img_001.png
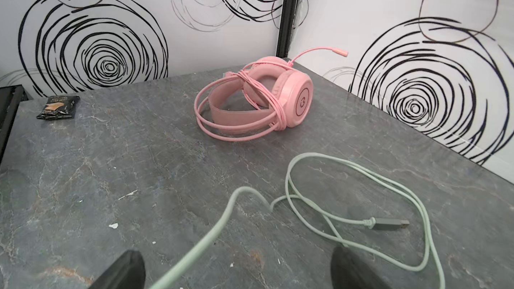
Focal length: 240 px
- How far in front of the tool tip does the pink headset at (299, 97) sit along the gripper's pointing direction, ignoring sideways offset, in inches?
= 13.6
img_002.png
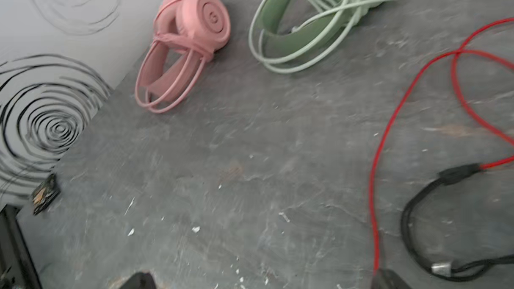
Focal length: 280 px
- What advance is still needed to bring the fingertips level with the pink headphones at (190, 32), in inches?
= 17.0
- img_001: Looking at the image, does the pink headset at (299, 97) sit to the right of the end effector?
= Yes.
